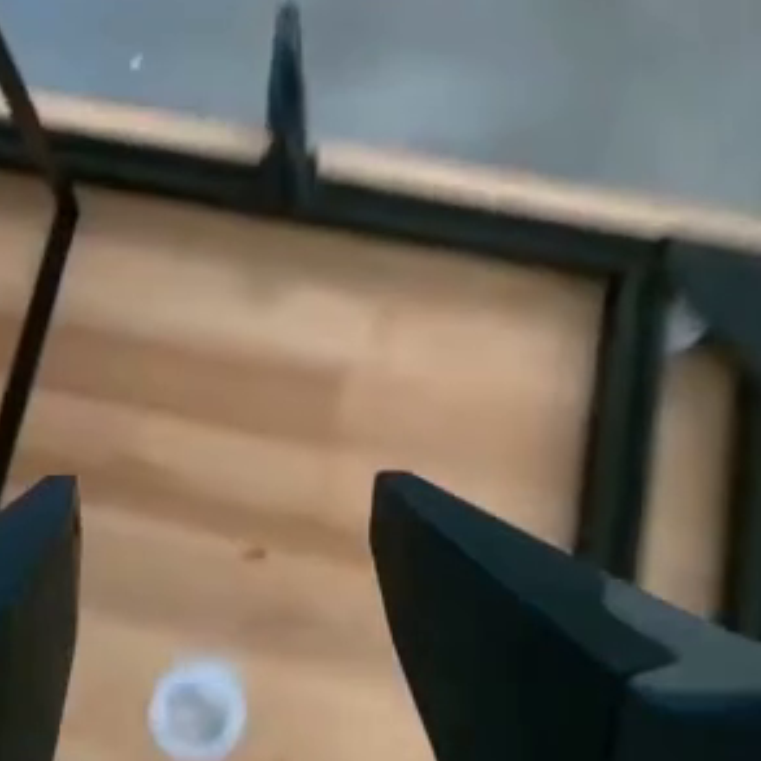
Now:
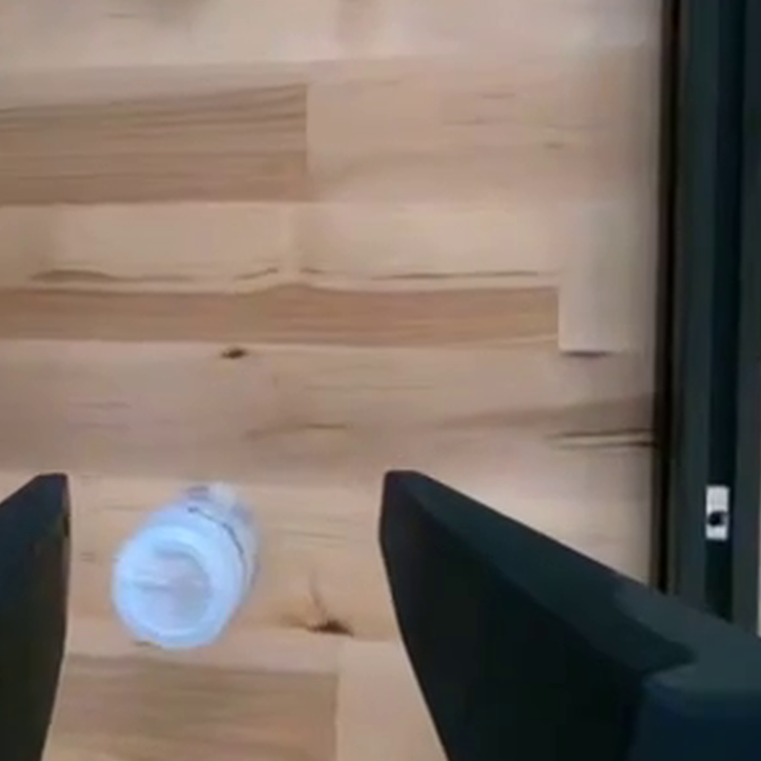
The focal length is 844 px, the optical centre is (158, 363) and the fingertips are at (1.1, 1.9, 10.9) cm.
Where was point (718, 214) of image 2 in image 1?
[614, 535]
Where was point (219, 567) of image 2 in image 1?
[228, 708]
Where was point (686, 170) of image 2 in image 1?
[596, 498]
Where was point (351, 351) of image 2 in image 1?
[343, 574]
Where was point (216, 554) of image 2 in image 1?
[227, 698]
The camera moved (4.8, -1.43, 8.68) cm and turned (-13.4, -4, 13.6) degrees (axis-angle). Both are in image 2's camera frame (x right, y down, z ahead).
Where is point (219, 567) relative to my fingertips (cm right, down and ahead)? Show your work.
Same point in image 1: (228, 708)
Lens distortion: small
With the camera's turn undone = (228, 708) rotated by (13.4, 4, -13.6) degrees = (334, 467)
Parallax in x = 334 - 219 = 115 px
Pixels from centre = 334 - 158 = 176 px
Depth = (focal length * move right - pixels from centre * move ahead) / parallax = (844 * 4.8 - 176 * 8.68) / 115 = (4051.2 - 1527.68) / 115 = 2523.52 / 115 = 21.9 cm
Right of the camera = (x - centre x) * depth / focal length = (219 - 158) * 21.9 / 844 = 1.6 cm
Down from the camera = (y - centre y) * depth / focal length = (567 - 363) * 21.9 / 844 = 5.3 cm
Offset = (right, down, depth) - fingertips = (1.6, 5.3, 21.9) - (1.1, 1.9, 10.9) = (0.5, 3.4, 11.0) cm
Between the fingers? no
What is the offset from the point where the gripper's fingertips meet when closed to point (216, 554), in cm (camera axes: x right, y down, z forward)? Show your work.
Same point in image 1: (227, 698)
Lens distortion: small
With the camera's turn undone = (227, 698) rotated by (13.4, 4, -13.6) degrees = (331, 459)
Parallax in x = 331 - 216 = 115 px
Pixels from centre = 331 - 158 = 173 px
Depth = (focal length * move right - pixels from centre * move ahead) / parallax = (844 * 4.8 - 173 * 8.68) / 115 = (4051.2 - 1501.64) / 115 = 2549.56 / 115 = 22.2 cm
Right of the camera = (x - centre x) * depth / focal length = (216 - 158) * 22.2 / 844 = 1.5 cm
Down from the camera = (y - centre y) * depth / focal length = (554 - 363) * 22.2 / 844 = 5.0 cm
Offset = (right, down, depth) - fingertips = (1.5, 5.0, 22.2) - (1.1, 1.9, 10.9) = (0.4, 3.1, 11.3) cm
Between the fingers? no
